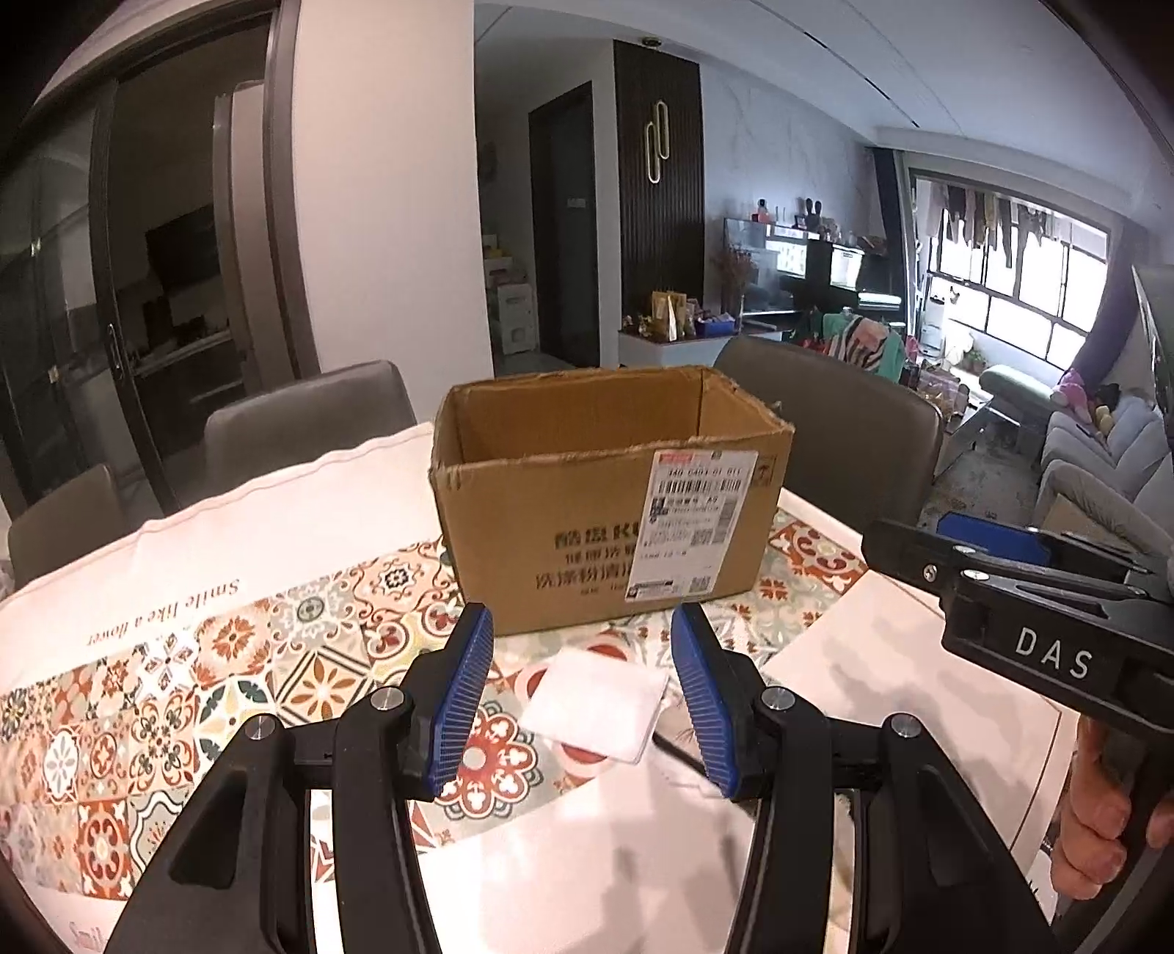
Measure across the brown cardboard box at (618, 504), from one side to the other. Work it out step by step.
Physical size: about 20.0 cm
Edge pixels: (599, 371), (634, 613)
Apparent size = sqrt((634 - 599)^2 + (613 - 371)^2) = 245 px
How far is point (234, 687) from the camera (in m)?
0.265
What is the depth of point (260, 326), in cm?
114.3
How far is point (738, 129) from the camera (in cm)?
218.6
